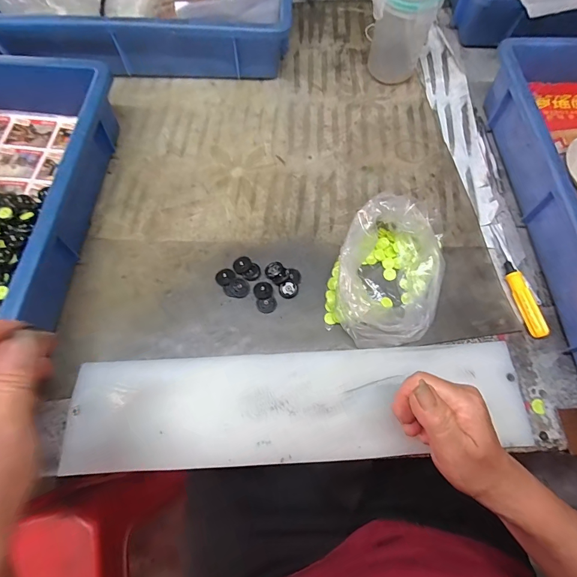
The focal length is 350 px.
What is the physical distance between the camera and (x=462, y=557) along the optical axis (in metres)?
0.298

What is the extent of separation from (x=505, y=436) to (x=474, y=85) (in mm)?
457

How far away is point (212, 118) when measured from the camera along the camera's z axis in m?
0.461

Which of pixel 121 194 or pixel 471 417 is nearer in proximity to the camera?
pixel 471 417

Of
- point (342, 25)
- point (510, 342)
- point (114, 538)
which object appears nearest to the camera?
point (510, 342)

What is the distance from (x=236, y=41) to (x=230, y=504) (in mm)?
527

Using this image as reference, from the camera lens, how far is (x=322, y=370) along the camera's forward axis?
33.0cm

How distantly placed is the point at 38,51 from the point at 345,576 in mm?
653

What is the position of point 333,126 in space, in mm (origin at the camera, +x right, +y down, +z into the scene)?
(59, -213, 462)

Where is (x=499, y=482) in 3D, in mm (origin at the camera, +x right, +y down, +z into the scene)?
(147, 135, 245)

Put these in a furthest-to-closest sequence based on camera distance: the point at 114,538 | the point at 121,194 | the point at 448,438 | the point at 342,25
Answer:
the point at 342,25, the point at 114,538, the point at 121,194, the point at 448,438

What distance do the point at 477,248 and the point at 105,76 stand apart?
1.474 ft

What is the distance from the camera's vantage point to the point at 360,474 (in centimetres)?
40.3

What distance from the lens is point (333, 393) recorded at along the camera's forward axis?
321mm

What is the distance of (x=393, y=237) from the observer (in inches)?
15.03

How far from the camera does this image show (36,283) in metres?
0.295

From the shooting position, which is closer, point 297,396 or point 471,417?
point 471,417

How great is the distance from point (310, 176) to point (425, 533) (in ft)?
1.289

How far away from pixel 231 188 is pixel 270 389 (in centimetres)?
24.1

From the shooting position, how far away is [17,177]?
0.404 m

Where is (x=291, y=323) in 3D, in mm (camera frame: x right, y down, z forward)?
(3, 35, 354)

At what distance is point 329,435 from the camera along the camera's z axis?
306mm

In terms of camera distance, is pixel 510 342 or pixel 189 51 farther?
pixel 189 51
